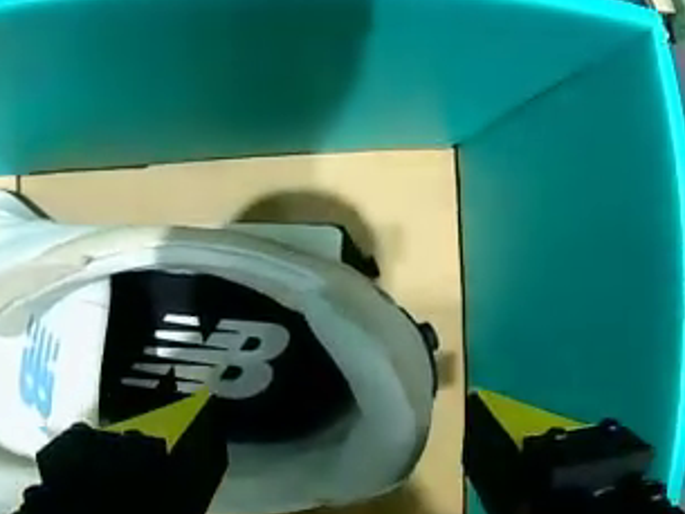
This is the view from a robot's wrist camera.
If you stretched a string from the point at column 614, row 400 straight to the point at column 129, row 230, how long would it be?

146 millimetres

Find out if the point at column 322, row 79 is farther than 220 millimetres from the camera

no

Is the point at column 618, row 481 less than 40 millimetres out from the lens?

no

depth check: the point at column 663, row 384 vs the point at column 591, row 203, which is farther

the point at column 591, row 203

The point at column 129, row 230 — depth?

119 millimetres

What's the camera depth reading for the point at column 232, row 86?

123 millimetres

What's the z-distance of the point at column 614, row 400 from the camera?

120 millimetres

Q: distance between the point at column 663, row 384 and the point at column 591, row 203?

58 millimetres

